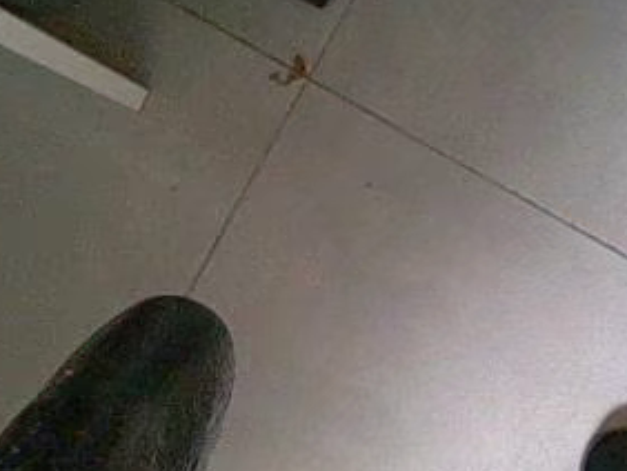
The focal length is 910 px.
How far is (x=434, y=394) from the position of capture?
25.13 inches

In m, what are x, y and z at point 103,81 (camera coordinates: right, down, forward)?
(-0.142, -0.104, 0.665)

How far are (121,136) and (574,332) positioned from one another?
0.370 m

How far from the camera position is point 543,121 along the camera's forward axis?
63.5 cm

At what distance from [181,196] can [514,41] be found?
270 millimetres

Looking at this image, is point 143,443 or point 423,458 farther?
point 423,458

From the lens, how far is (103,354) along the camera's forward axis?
88 millimetres

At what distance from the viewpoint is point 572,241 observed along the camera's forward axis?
0.622m

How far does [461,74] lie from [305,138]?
122 millimetres

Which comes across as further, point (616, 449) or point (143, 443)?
point (616, 449)

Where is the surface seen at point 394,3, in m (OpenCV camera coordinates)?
(0.060, -0.166, 0.672)

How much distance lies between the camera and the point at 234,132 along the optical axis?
698 millimetres

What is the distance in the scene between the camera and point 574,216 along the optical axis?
2.046ft

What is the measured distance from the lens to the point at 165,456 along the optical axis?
82 millimetres

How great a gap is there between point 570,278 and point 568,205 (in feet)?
0.169

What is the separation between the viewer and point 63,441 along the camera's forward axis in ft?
0.239

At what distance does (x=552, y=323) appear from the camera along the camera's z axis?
2.035 ft

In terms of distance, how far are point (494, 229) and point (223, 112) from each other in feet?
0.722

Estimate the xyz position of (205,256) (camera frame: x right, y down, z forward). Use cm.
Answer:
(-7.9, 1.7, 69.7)

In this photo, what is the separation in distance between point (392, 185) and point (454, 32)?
0.117 m

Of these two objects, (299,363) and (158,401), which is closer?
(158,401)
